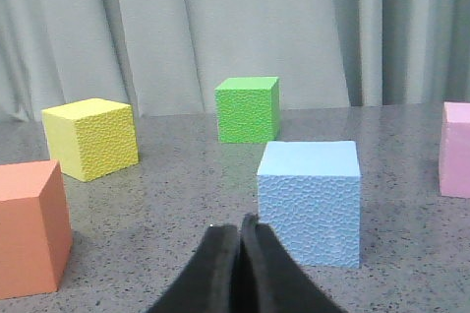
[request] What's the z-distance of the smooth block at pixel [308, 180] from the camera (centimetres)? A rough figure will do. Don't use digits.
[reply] Twenty-eight centimetres
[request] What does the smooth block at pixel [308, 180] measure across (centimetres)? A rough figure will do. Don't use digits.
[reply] Six centimetres
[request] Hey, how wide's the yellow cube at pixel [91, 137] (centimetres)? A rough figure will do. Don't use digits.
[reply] Eight centimetres
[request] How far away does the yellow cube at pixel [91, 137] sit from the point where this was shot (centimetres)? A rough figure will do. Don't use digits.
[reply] Forty-four centimetres
